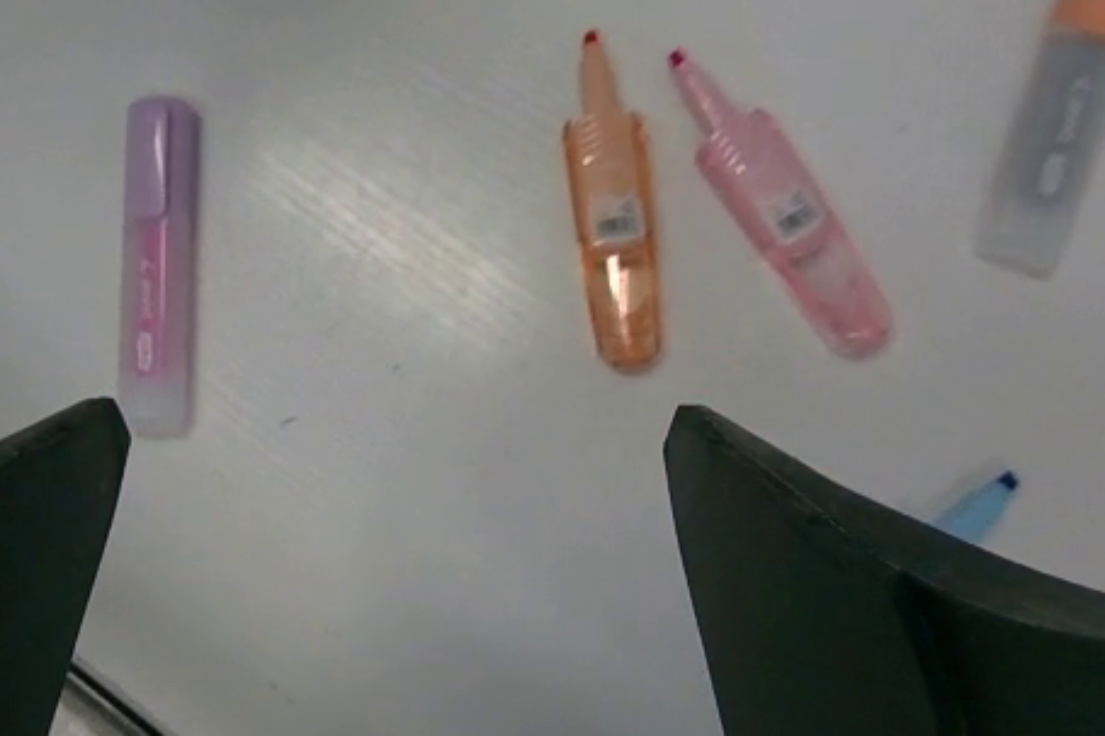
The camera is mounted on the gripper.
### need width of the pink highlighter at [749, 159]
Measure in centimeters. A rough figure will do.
about 3 centimeters

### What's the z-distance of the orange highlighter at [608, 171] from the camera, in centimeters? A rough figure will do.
about 31 centimeters

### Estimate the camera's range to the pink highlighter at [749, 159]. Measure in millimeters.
about 306 millimeters

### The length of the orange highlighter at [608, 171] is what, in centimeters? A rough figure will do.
about 12 centimeters

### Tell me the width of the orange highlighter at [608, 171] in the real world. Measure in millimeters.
about 25 millimeters

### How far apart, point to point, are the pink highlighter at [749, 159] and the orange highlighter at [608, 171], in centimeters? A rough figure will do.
about 4 centimeters

